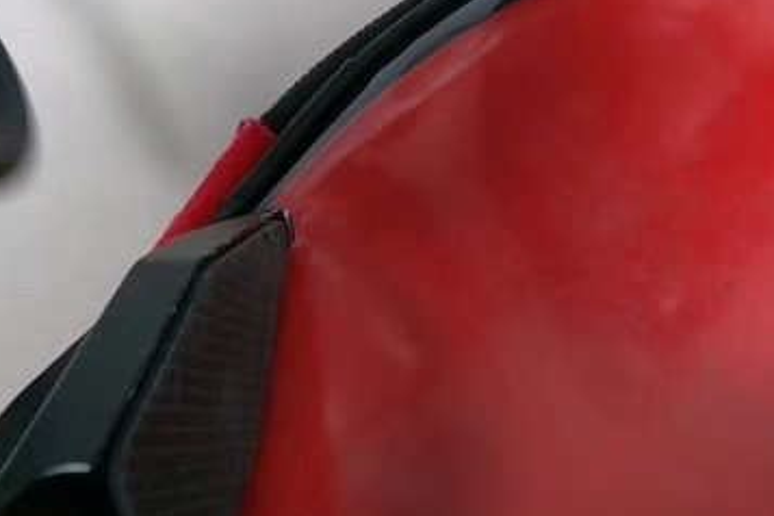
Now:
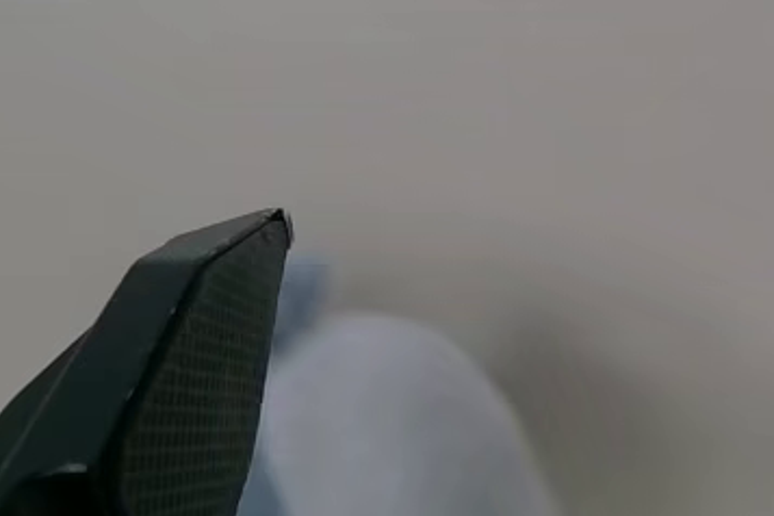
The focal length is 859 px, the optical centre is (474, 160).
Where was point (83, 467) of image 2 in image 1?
on the gripper
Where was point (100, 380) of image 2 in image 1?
on the gripper
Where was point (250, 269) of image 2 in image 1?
on the gripper
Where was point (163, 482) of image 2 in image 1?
on the gripper
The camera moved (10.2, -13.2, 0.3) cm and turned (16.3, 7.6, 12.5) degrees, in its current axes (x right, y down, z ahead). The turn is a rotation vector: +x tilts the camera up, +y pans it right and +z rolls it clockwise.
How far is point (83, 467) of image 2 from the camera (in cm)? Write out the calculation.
Same point in image 1: it moves with the camera, so can't triangulate
Depth: about 5.7 cm
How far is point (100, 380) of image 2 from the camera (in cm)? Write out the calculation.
Same point in image 1: it moves with the camera, so can't triangulate
Depth: about 6.4 cm
